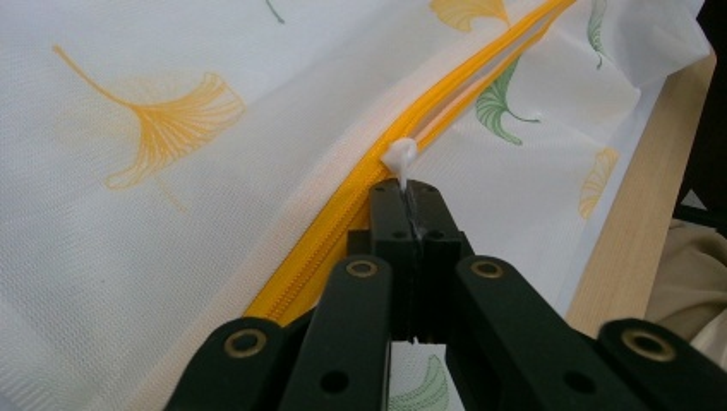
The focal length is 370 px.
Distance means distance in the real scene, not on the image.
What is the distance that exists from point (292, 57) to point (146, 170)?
7.4 centimetres

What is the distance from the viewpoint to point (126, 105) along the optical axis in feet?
0.42

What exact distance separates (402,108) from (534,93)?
3.87 inches

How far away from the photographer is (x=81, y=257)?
0.363ft

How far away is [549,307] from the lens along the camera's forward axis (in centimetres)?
6.2

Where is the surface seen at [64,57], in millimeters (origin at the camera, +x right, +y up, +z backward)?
(-102, 51, -126)

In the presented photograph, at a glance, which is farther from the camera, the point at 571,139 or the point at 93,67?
the point at 571,139

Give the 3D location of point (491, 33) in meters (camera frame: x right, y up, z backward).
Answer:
(0.070, 0.095, -0.204)

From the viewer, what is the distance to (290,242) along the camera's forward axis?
116 mm

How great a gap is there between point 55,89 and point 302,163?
0.277 feet

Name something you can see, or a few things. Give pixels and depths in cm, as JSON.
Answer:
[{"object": "zipper", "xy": [480, 69], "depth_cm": 19.2}]

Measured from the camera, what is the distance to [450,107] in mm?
179

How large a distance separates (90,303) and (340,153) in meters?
0.09

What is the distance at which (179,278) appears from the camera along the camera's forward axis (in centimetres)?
10.0

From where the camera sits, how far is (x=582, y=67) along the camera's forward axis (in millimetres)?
236

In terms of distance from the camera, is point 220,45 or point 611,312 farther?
point 611,312

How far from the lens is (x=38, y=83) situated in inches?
4.76

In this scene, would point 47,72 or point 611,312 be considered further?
point 611,312
